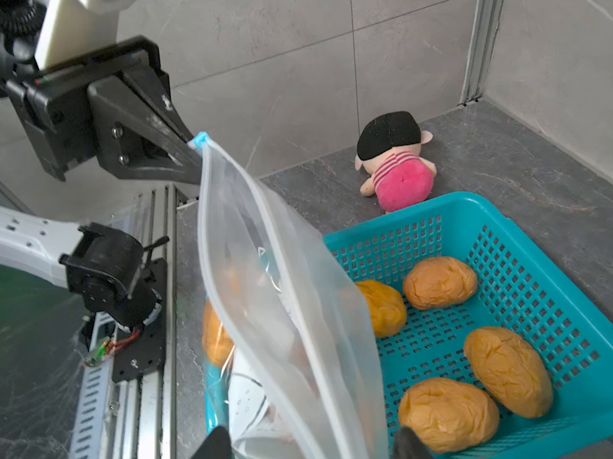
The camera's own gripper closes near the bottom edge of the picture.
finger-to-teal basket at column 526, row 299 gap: 323 millimeters
